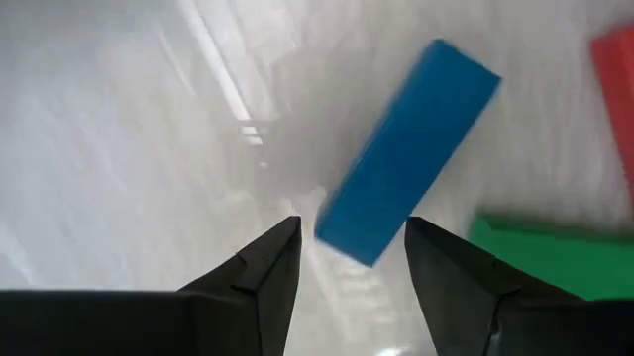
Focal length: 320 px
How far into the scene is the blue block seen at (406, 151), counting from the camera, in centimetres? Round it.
12 cm
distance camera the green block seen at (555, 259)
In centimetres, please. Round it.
14 cm
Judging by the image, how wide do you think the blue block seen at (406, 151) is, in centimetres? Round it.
3 cm
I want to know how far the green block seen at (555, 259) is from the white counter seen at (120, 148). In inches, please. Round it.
8 in
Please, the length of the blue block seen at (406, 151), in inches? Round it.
4 in
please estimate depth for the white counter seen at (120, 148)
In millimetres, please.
143 mm
